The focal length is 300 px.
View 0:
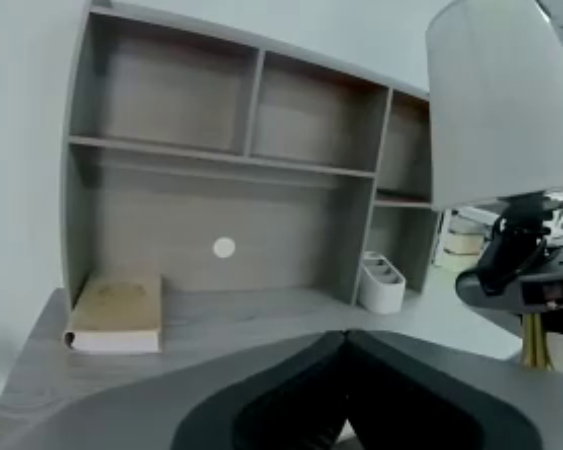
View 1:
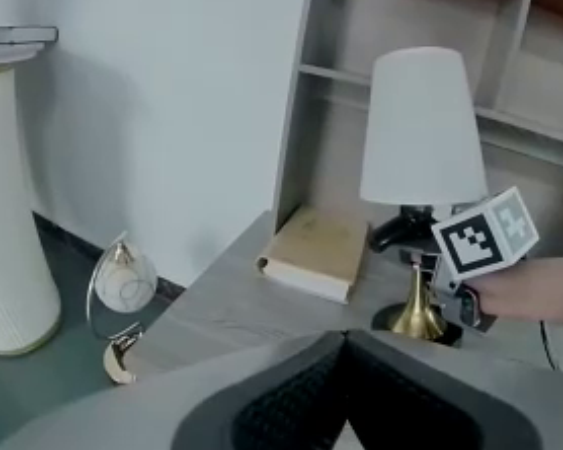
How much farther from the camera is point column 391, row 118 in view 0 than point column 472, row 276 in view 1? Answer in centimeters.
55.4
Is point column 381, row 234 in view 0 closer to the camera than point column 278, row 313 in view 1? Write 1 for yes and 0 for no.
0
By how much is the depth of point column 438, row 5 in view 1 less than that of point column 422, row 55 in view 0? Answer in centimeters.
38.3
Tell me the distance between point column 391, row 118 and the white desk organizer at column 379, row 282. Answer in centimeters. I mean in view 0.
47.4
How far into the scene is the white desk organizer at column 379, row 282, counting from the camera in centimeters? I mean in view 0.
74.3
